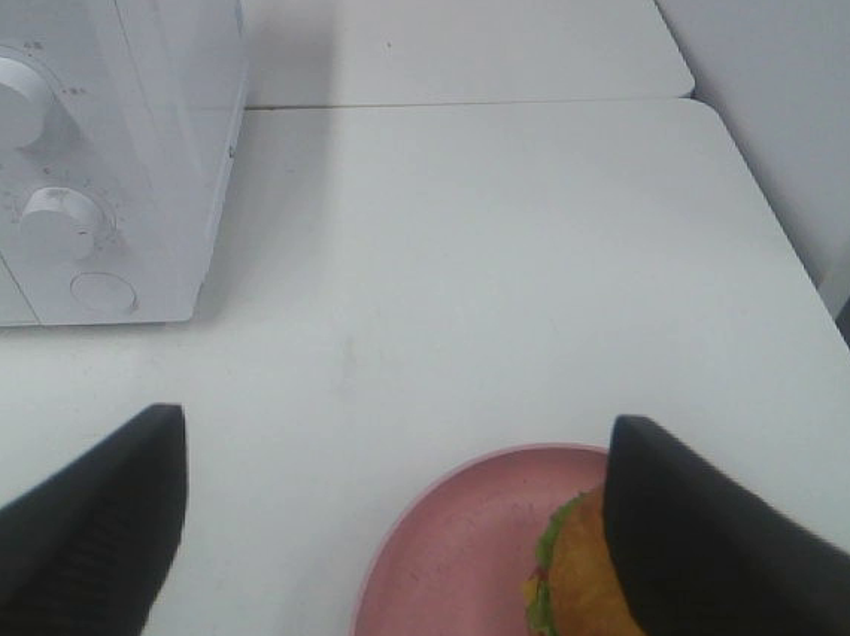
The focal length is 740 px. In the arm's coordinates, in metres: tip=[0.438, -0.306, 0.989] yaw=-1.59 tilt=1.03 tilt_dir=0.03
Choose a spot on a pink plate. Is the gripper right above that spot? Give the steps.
Pink plate: at (440, 554)
Where the gripper would land: below the image
Error right in the image: about 0.001 m
Error up in the image: about 0.070 m
Image right, in the arm's axes = (cos(yaw), sin(yaw)) = (cos(-1.59), sin(-1.59)) = (-0.019, -1.000)
Image up, in the arm's axes = (-sin(yaw), cos(yaw)) = (1.000, -0.019)
Move = error right * image right + error up * image up = 0.001 * (-0.019, -1.000) + 0.070 * (1.000, -0.019) = (0.070, -0.002) m
Goal = tip + move = (0.438, -0.306) + (0.070, -0.002) = (0.508, -0.308) m
Length of the move = sqrt(0.070^2 + (-0.002)^2) = 0.070 m
Lined up (within 0.02 m)? 0.070 >= 0.02, so no
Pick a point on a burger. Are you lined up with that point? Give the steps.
Burger: at (577, 587)
Where the gripper would land: below the image
Error right in the image: about 0.050 m
Error up in the image: about 0.036 m
Image right, in the arm's axes = (cos(yaw), sin(yaw)) = (cos(-1.59), sin(-1.59)) = (-0.019, -1.000)
Image up, in the arm's axes = (-sin(yaw), cos(yaw)) = (1.000, -0.019)
Move = error right * image right + error up * image up = 0.050 * (-0.019, -1.000) + 0.036 * (1.000, -0.019) = (0.035, -0.051) m
Goal = tip + move = (0.438, -0.306) + (0.035, -0.051) = (0.473, -0.357) m
Length of the move = sqrt(0.035^2 + (-0.051)^2) = 0.062 m
Lined up (within 0.02 m)? 0.062 >= 0.02, so no
